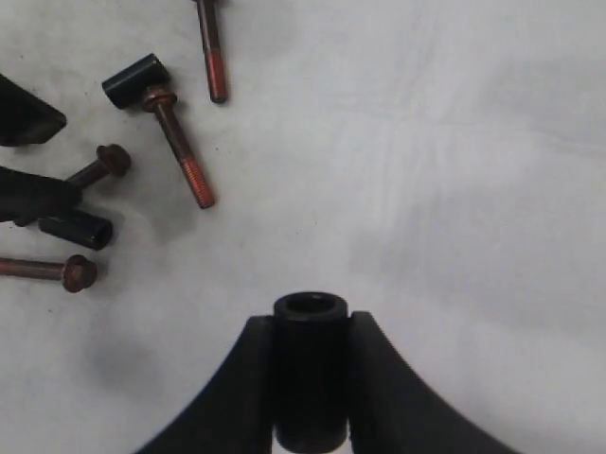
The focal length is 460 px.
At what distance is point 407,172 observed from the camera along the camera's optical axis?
0.811 feet

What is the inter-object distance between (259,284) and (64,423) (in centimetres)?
13.1

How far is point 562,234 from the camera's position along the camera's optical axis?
0.23 meters

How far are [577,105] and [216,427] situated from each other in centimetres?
24.3

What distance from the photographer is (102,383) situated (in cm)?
25.5

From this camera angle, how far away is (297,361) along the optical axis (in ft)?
0.34

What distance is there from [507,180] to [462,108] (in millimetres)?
44

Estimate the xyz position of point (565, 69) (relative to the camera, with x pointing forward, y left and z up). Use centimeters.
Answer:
(24.3, -13.3, 7.1)

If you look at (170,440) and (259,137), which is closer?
(170,440)

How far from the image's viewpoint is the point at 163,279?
257 millimetres

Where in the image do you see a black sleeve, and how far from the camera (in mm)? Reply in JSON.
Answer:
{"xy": [311, 374], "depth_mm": 102}

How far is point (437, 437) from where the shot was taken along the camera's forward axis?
2.65 inches

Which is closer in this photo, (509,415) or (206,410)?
(206,410)

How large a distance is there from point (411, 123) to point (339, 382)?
0.571 ft

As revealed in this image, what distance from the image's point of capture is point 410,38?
254 mm

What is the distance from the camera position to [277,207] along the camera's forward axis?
25.4 cm

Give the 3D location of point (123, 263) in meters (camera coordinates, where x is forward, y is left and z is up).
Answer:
(0.261, 0.104, -0.031)

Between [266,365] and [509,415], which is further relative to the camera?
[509,415]
